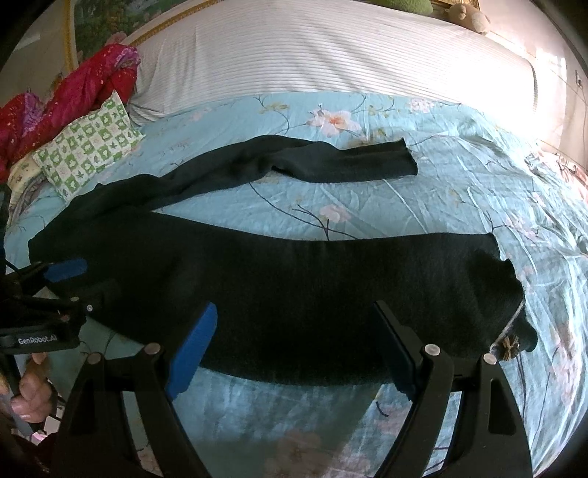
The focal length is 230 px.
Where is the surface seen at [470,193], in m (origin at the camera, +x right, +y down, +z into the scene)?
(0.211, -0.056, 0.201)

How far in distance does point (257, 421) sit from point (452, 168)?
13.74 inches

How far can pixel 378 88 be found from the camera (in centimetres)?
44.2

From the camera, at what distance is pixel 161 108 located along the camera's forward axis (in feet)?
1.829

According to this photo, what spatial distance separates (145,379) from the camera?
2.04 inches

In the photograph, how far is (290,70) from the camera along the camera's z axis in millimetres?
447

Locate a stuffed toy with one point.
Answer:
(470, 14)

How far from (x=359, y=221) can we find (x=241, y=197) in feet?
0.461

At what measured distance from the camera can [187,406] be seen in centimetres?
10.4

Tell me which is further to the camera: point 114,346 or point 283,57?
point 283,57

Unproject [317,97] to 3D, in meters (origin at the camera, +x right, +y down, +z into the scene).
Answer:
(0.059, -0.337, 0.452)

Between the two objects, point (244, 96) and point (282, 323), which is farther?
point (244, 96)

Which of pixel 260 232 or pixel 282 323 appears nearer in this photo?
pixel 282 323

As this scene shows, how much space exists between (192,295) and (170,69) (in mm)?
692

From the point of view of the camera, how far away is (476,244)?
13.0 centimetres

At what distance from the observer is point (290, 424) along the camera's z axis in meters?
0.093

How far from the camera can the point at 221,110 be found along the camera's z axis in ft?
1.595

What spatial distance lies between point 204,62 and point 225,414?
71.6cm
